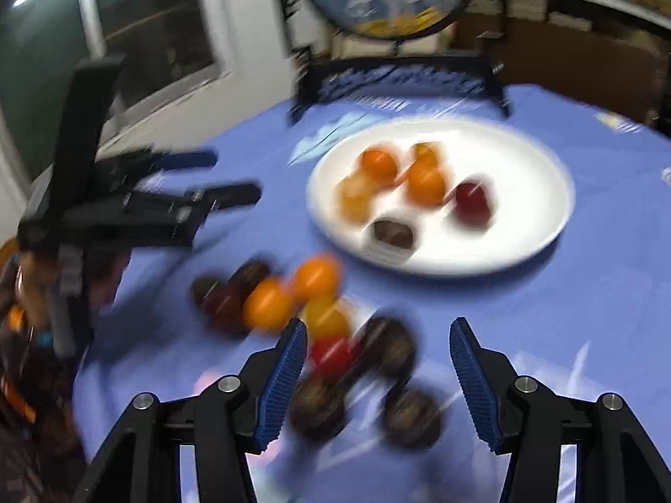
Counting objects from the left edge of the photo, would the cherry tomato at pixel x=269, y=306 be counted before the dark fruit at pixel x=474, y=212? yes
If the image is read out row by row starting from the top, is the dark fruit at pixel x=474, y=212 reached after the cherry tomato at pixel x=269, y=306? no
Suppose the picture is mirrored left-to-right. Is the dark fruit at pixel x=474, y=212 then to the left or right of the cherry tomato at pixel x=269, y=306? left
